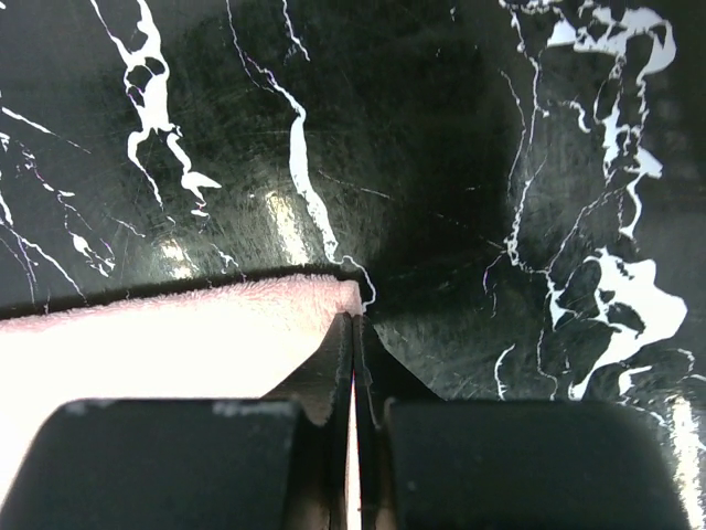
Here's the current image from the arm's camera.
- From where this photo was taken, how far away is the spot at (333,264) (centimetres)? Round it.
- From the lens, the spot at (333,264) is about 15cm away.
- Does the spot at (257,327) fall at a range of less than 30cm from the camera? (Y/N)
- Y
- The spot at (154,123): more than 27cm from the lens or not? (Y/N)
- N
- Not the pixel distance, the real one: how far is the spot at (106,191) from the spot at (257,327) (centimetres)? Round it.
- The distance of the spot at (106,191) from the spot at (257,327) is about 7cm.
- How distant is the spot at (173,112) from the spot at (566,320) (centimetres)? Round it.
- A string stretched from the spot at (566,320) to the spot at (173,112) would measure 14cm.
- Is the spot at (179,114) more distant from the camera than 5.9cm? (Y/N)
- Y
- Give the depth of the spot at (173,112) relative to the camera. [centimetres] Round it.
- As far as I can tell, the spot at (173,112) is 14cm from the camera.
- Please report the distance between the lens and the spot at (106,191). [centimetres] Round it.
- The camera's distance to the spot at (106,191) comes out to 15cm.
